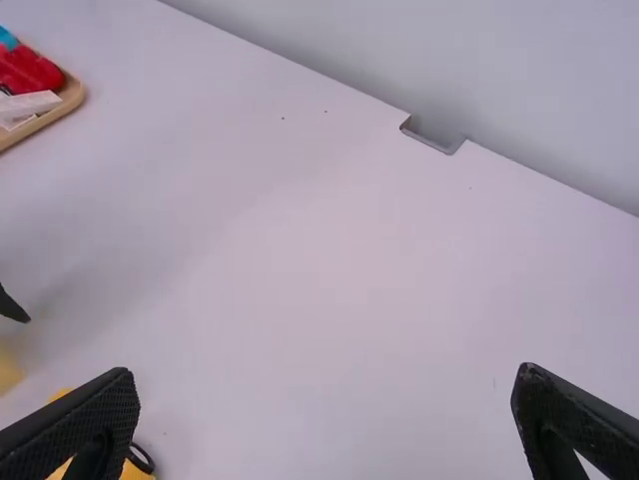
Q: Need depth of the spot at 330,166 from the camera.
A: 38.9 centimeters
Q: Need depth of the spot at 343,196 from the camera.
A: 36.6 centimeters
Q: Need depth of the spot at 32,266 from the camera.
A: 33.8 centimeters
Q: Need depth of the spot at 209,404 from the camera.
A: 26.9 centimeters
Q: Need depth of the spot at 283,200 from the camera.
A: 36.7 centimeters
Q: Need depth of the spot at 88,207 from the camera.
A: 37.2 centimeters
